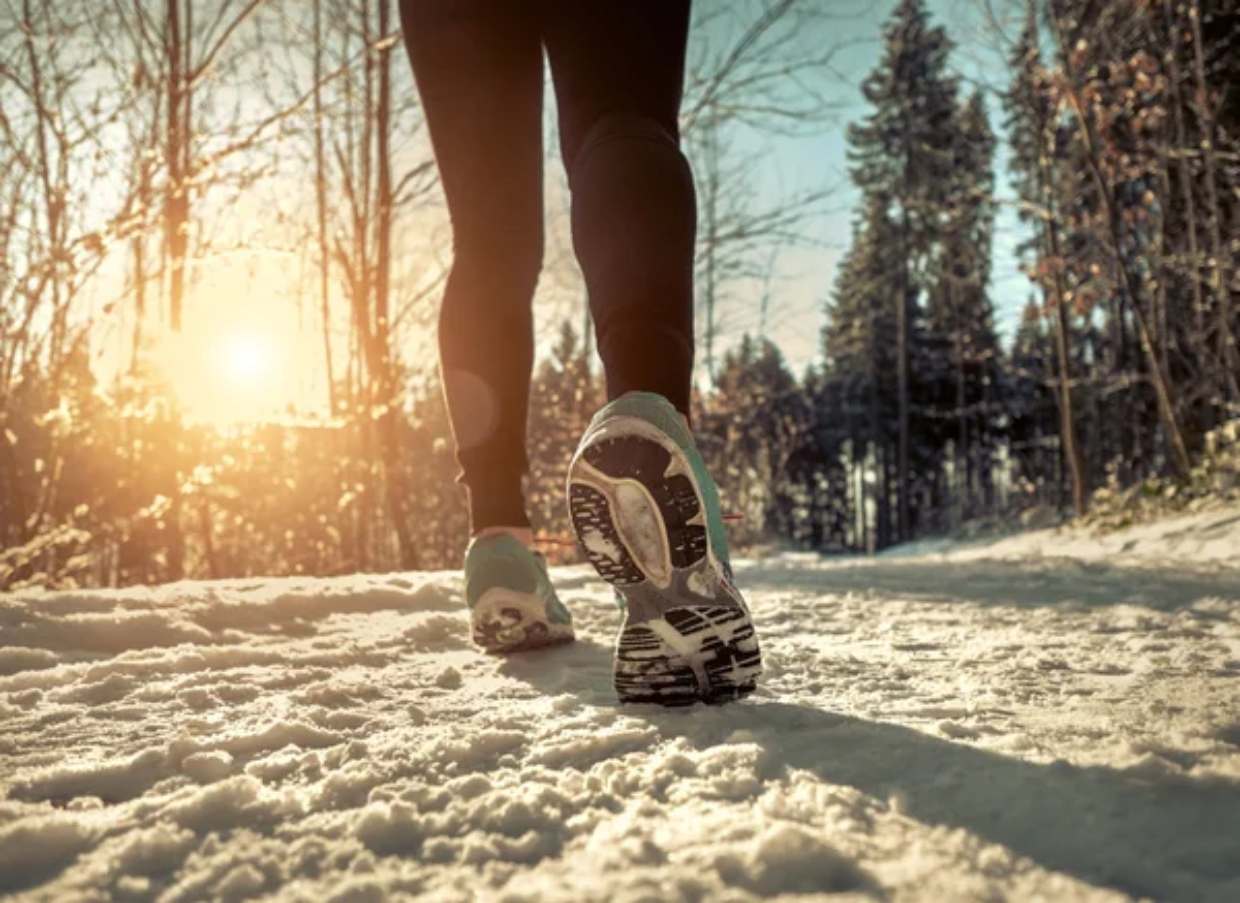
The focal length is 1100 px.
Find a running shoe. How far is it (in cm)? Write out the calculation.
Position in the image: (660, 554)
Opposite edges: (614, 401), (705, 699)
Size in pixels = √((705 - 614)² + (699 - 401)²) = 312 px
Actual size ≈ 23.0 cm
Distance from the camera = focal length × actual size / size in pixels = 1100 × 23.0 / 312 = 81.1 cm
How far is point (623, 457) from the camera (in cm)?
80.6
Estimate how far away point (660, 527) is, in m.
0.81
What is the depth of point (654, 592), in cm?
81.0
